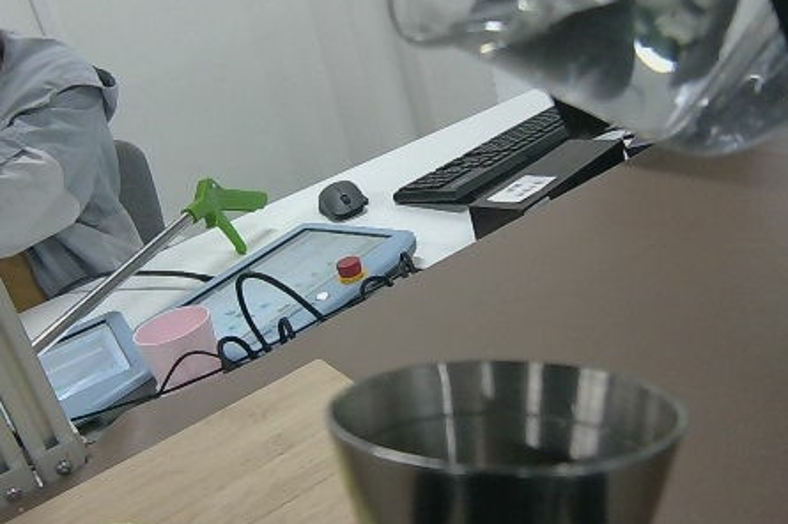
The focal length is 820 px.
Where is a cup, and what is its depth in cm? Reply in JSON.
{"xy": [505, 482], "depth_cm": 10.3}
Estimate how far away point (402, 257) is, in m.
0.83
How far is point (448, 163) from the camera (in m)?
1.28
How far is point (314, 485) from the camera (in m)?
0.46
